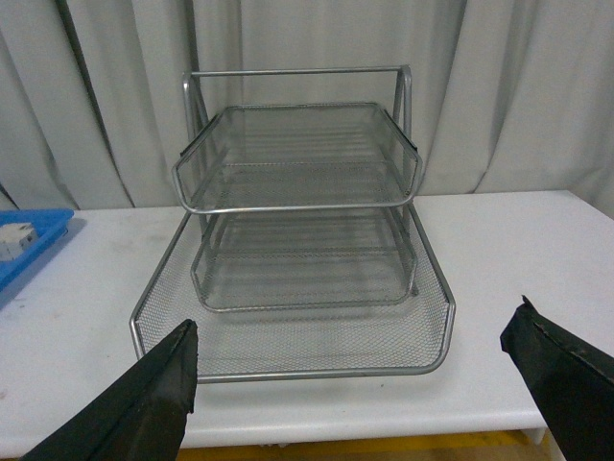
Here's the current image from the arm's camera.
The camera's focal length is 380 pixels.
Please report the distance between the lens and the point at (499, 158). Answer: 69.7cm
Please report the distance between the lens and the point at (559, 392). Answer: 8.2cm
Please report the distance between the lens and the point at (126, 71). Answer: 60.1cm
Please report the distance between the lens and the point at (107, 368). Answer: 42.2cm
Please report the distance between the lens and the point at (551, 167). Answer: 71.4cm
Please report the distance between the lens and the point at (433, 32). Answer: 59.8cm
